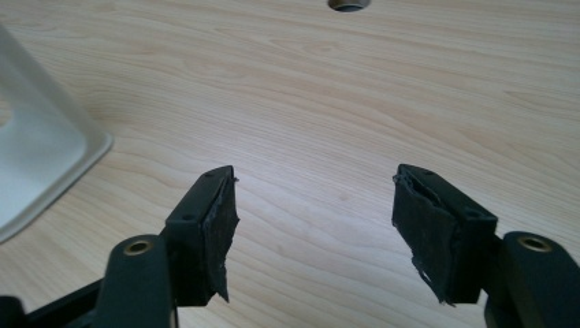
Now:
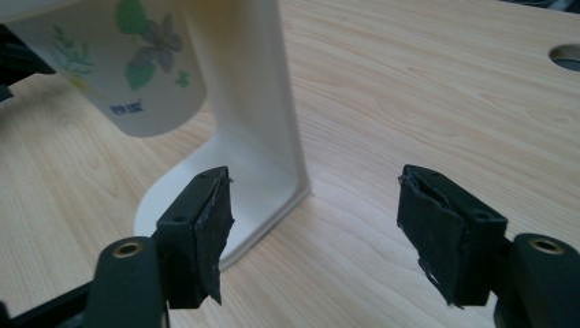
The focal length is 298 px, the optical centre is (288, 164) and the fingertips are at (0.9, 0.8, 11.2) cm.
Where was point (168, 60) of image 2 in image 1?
out of view
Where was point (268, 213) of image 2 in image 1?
[61, 174]
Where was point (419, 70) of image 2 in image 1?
[224, 29]
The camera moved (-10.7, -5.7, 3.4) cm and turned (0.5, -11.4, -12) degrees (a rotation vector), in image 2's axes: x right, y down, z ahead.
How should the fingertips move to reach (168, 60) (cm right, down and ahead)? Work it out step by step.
Same point in image 1: out of view, so can't triangulate
Depth ≈ 15.3 cm
Right of the camera = (x - centre x) * depth / focal length = (168 - 288) * 15.3 / 298 = -6.2 cm
Down from the camera = (y - centre y) * depth / focal length = (60 - 164) * 15.3 / 298 = -5.3 cm
From the fingertips = (right, down, depth) - fingertips = (-6.2, -5.3, 15.3) - (0.9, 0.8, 11.2) = (-7.1, -6.1, 4.1) cm
Between the fingers? no
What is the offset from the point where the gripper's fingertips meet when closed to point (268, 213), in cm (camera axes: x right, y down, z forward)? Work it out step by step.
Same point in image 1: (61, 174)
Lens distortion: small
With the camera's turn undone = (61, 174) rotated by (-0.5, 11.4, 12) degrees = (145, 139)
Shift in x = 145 - 268 = -123 px
Pixels from centre = 145 - 288 = -143 px
Depth = (focal length * move right - pixels from centre * move ahead) / shift = (298 * (-10.7) - (-143) * 3.4) / (-123) = (-3188.6 - (-486.2)) / (-123) = -2702.4 / (-123) = 22.0 cm
Right of the camera = (x - centre x) * depth / focal length = (268 - 288) * 22.0 / 298 = -1.5 cm
Down from the camera = (y - centre y) * depth / focal length = (213 - 164) * 22.0 / 298 = 3.6 cm
From the fingertips = (right, down, depth) - fingertips = (-1.5, 3.6, 22.0) - (0.9, 0.8, 11.2) = (-2.4, 2.8, 10.8) cm
Between the fingers? no
